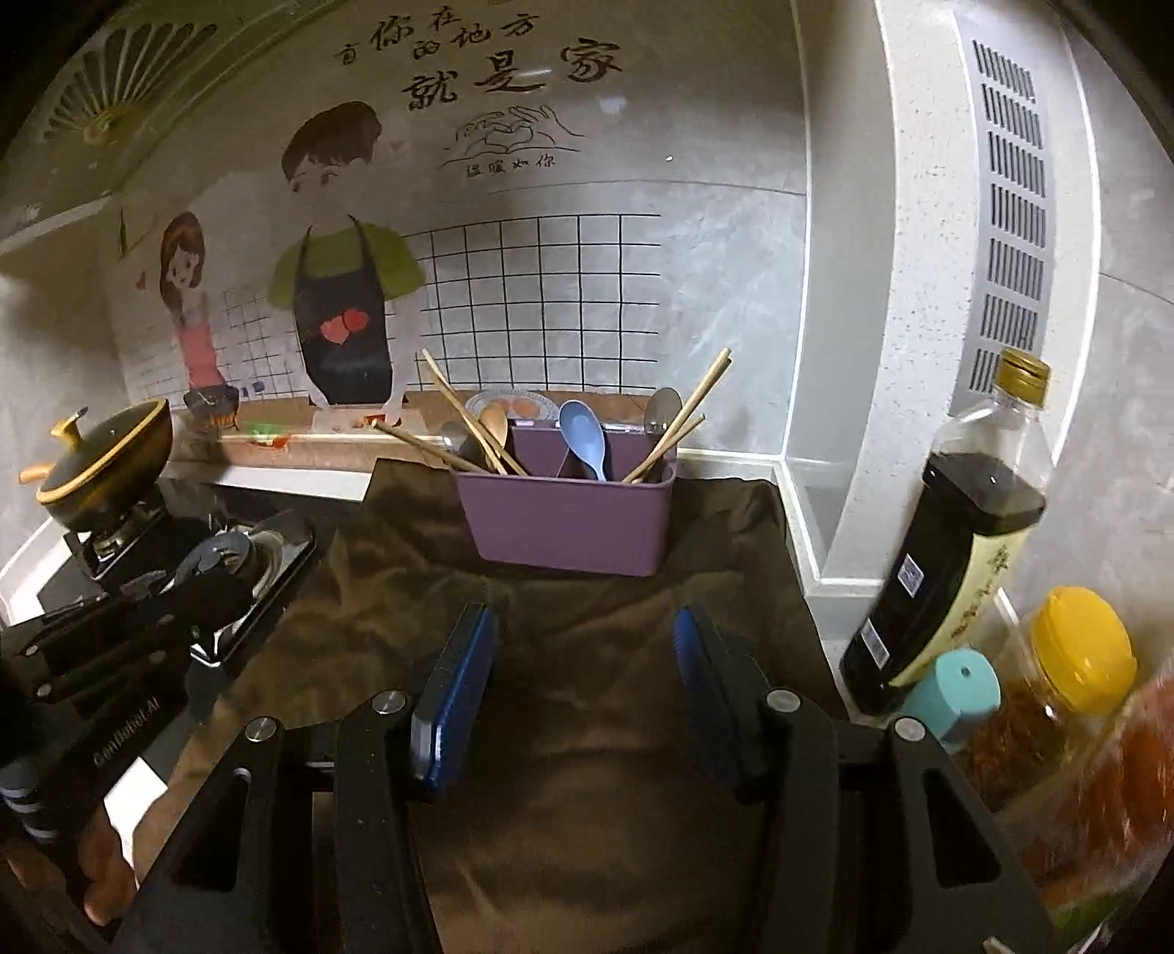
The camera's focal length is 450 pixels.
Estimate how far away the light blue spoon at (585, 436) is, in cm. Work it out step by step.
Real span: about 6.8 cm
Edges: (565, 402), (603, 466)
Apparent span = sqrt((603 - 565)^2 + (466 - 402)^2) = 74 px
Distance = focal length * real span / apparent span = 450 * 6.8 / 74 = 41.4 cm
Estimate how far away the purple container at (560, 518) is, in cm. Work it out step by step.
Real span: about 18.0 cm
Edges: (457, 485), (669, 511)
Apparent span = sqrt((669 - 457)^2 + (511 - 485)^2) = 214 px
Distance = focal length * real span / apparent span = 450 * 18.0 / 214 = 37.9 cm
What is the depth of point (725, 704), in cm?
7.9
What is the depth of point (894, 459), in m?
0.25
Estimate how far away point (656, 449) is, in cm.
38.1
